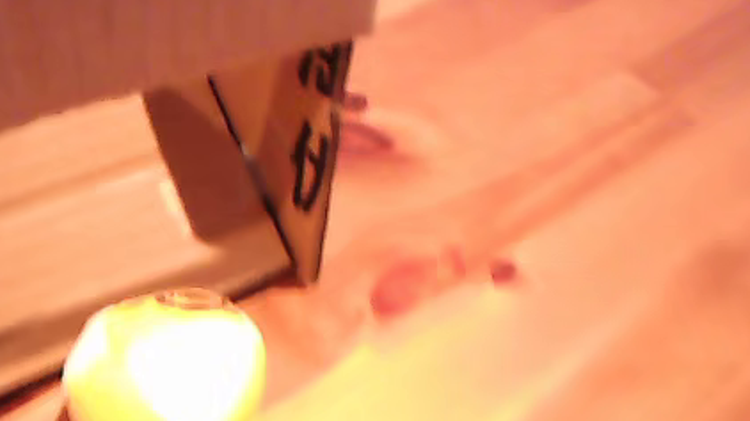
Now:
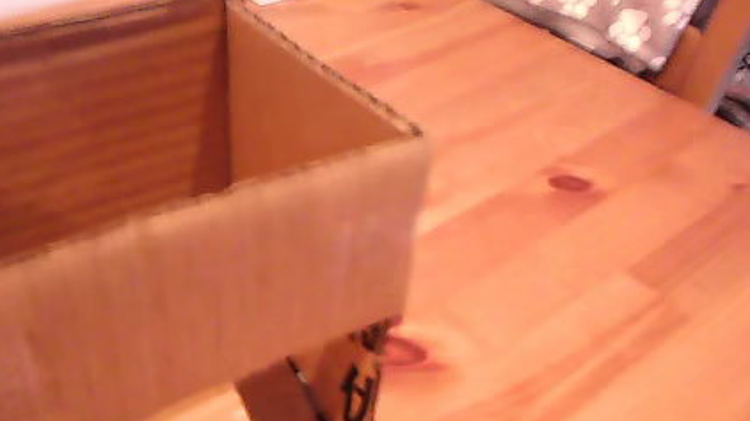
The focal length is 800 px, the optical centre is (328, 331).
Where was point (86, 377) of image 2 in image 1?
out of view
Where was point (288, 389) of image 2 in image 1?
[229, 165]
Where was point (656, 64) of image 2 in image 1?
out of view
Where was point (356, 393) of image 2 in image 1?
[308, 162]
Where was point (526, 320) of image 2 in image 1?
[511, 115]
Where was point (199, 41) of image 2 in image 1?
out of view
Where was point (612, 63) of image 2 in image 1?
out of view
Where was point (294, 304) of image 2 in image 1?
out of view
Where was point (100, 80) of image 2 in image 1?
out of view
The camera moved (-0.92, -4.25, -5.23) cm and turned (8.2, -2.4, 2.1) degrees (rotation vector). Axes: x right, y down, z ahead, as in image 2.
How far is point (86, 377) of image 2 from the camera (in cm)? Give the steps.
Same point in image 1: out of view, so can't triangulate
Depth by eye: about 20.8 cm
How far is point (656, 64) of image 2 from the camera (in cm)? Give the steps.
Same point in image 1: out of view, so can't triangulate
Depth by eye: about 62.1 cm
